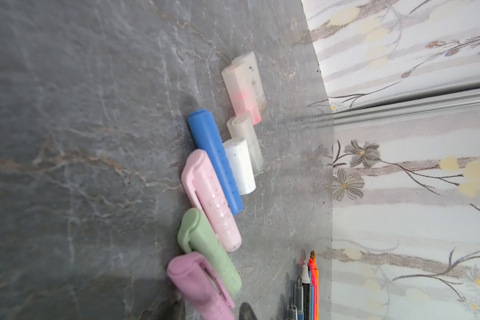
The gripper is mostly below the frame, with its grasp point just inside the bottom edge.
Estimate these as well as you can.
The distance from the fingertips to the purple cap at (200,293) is 9 mm.
